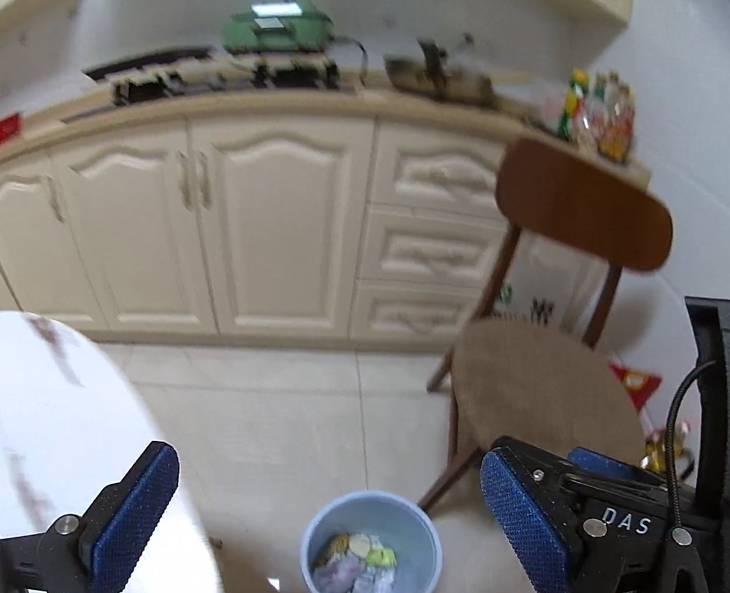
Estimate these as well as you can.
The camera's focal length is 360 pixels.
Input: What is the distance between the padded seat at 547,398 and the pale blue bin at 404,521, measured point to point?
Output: I'd say 38.7 centimeters.
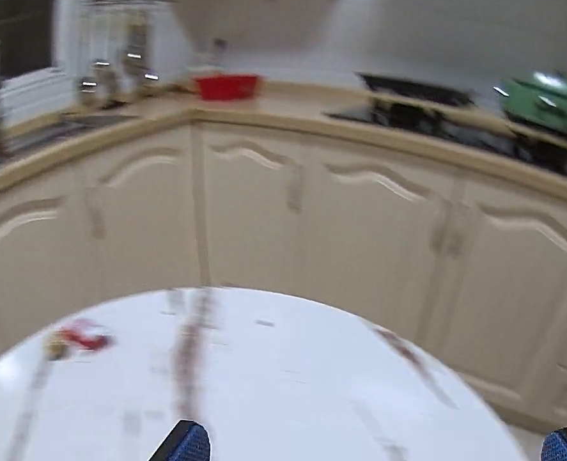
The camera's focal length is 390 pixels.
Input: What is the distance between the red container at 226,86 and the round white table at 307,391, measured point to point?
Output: I'd say 126.9 centimeters.
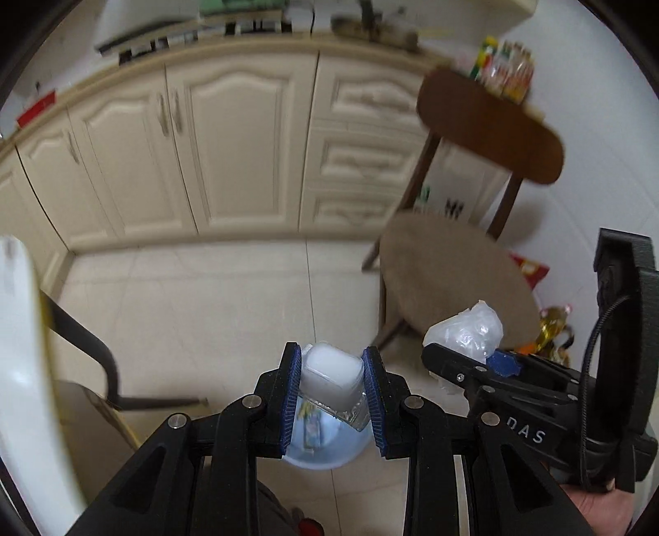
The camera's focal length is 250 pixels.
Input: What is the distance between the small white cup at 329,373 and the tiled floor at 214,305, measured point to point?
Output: I'd say 90.9 centimeters.
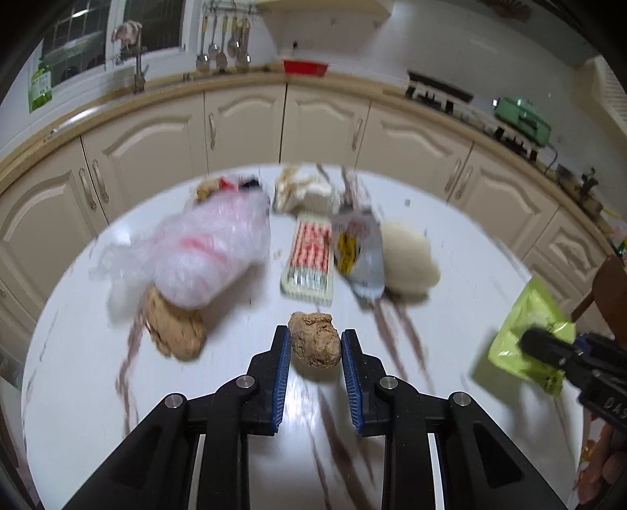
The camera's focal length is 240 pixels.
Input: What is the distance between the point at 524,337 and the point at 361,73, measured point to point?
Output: I'd say 164.1 centimeters.
